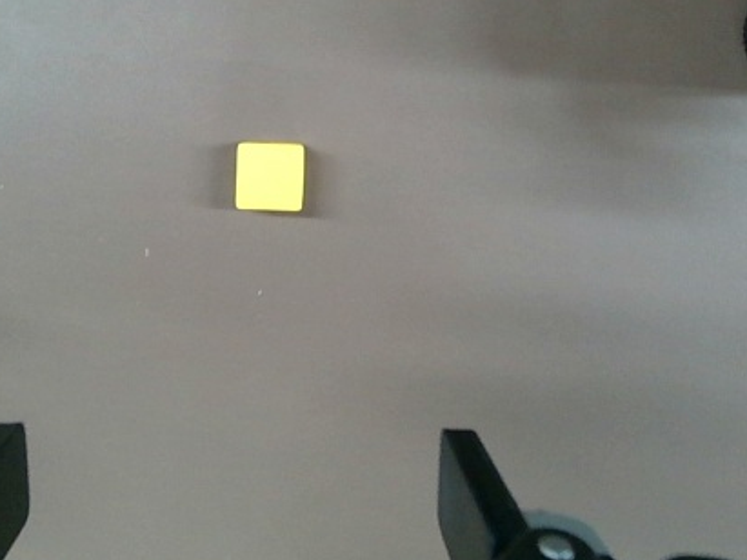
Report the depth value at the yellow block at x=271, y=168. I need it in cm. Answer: 52.2 cm
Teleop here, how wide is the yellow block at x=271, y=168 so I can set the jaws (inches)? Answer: 2.0 in
